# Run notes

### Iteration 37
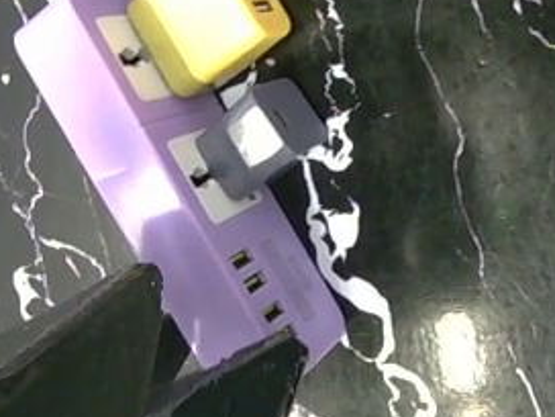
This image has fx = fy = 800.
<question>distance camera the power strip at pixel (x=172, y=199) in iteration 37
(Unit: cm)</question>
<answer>27.9</answer>

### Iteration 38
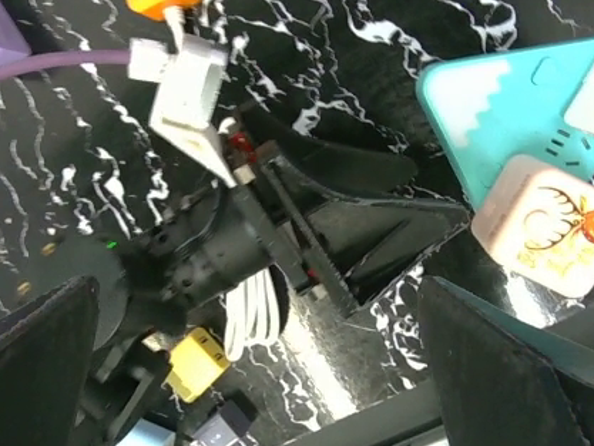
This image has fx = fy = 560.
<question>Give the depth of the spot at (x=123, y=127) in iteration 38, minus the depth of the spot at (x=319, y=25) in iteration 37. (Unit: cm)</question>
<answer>16.5</answer>
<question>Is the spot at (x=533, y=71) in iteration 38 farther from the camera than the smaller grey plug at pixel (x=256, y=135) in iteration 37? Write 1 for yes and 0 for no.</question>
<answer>1</answer>

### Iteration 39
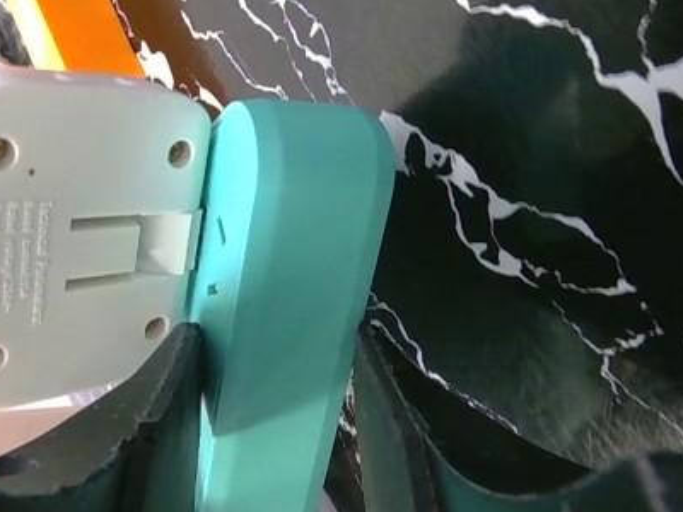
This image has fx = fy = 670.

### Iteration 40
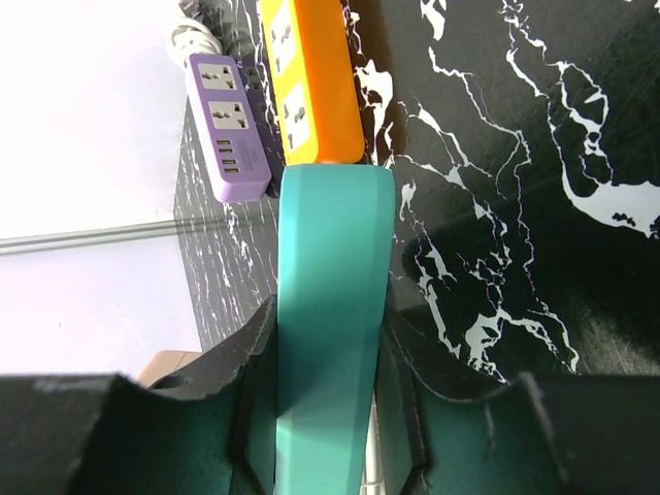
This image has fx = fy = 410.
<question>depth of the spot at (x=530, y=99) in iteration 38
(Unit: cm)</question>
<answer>33.3</answer>

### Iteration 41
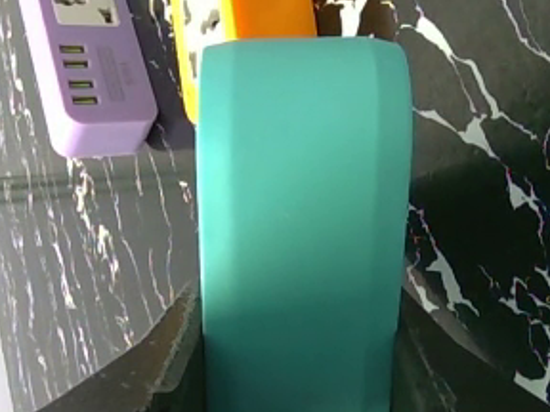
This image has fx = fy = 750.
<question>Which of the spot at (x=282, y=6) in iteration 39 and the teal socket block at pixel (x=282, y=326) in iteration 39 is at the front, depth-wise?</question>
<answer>teal socket block at pixel (x=282, y=326) in iteration 39</answer>
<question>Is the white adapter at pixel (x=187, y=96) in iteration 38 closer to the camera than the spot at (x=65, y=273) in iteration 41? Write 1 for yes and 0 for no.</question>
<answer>1</answer>
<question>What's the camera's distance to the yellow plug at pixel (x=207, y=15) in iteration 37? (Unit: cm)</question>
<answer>27.8</answer>
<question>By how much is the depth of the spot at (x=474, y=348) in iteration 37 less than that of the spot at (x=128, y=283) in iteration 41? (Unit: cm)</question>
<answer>17.1</answer>
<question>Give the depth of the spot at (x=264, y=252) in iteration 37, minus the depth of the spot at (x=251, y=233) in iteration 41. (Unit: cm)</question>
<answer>18.6</answer>
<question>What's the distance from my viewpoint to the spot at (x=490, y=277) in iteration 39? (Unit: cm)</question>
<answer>14.7</answer>
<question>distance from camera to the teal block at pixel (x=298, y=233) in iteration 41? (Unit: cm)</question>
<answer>10.8</answer>
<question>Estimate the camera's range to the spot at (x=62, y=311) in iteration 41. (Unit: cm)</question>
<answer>63.4</answer>
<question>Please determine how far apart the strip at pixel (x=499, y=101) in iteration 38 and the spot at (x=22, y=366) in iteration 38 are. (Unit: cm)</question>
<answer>30.7</answer>
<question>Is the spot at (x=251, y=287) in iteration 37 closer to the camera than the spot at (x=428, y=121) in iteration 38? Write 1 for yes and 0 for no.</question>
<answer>1</answer>
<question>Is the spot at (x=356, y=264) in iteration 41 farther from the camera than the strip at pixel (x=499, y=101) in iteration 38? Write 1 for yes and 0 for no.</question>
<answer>0</answer>
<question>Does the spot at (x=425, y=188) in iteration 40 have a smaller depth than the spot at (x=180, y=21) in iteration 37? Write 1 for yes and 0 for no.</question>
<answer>1</answer>
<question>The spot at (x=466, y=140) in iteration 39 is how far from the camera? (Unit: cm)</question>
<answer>13.9</answer>
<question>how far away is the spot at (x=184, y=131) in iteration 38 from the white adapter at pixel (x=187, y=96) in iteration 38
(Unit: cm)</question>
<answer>1.8</answer>
